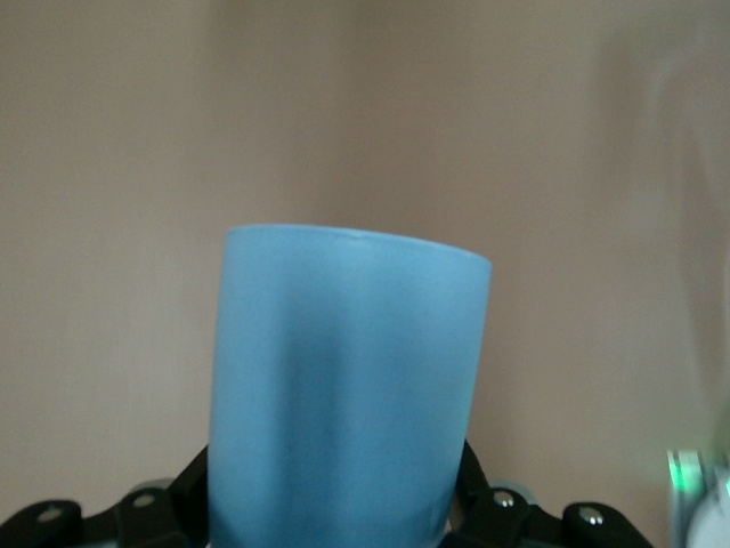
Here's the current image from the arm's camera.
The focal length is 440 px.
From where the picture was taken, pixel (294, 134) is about 43.6 cm away.
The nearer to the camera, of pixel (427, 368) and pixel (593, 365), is pixel (427, 368).
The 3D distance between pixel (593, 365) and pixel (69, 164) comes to 56.5 cm.
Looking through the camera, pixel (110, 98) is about 39.5 cm away.
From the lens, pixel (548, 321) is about 48.9 cm away.
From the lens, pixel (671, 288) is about 53.8 cm away.
